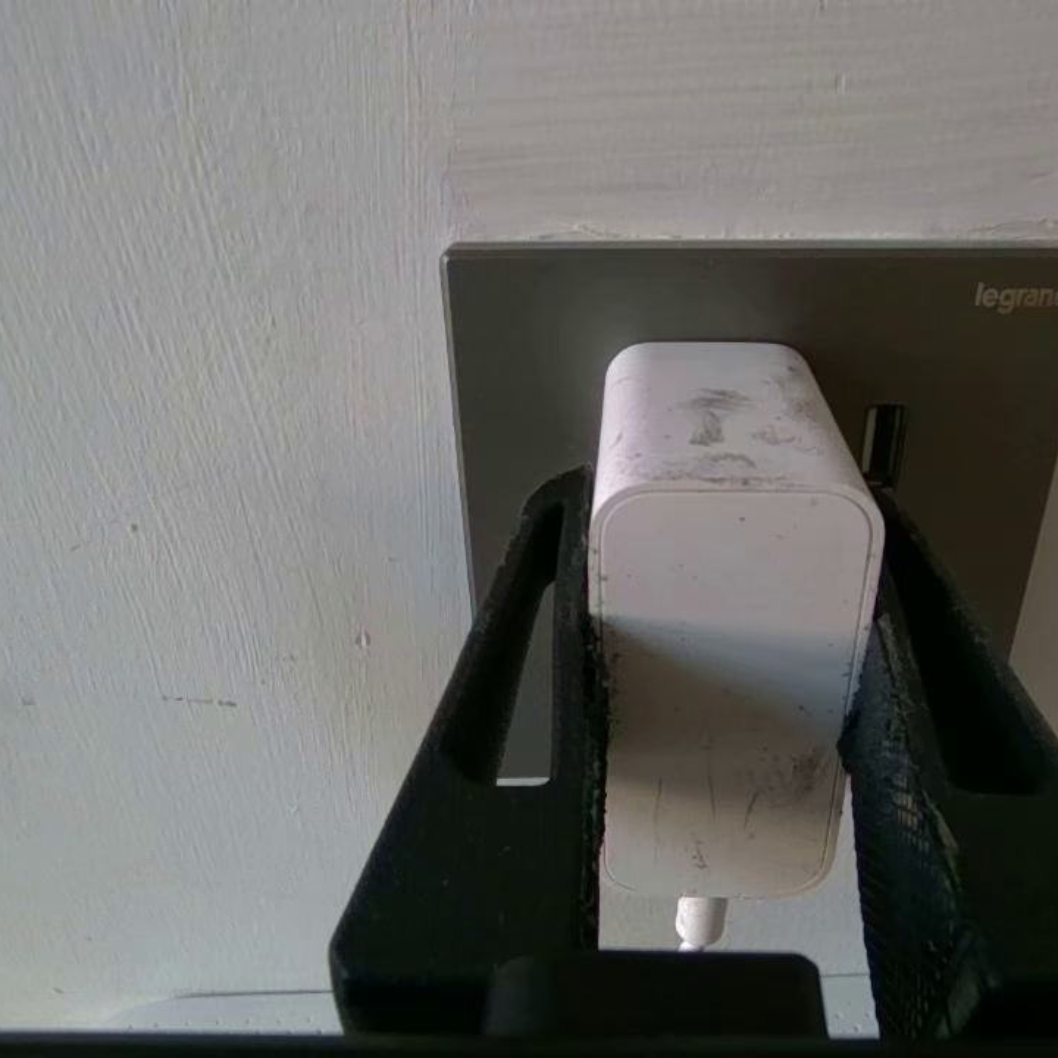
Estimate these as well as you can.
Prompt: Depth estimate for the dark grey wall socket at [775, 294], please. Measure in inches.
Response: It's roughly 5.1 in from the lens.

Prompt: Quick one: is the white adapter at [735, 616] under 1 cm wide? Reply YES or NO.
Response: NO

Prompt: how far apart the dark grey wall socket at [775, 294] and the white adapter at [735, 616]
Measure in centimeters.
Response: My estimate is 5.2 cm.

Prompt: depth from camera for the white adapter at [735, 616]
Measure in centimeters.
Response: 9.8 cm, roughly.

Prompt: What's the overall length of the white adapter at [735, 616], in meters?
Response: Approximately 0.070 m.

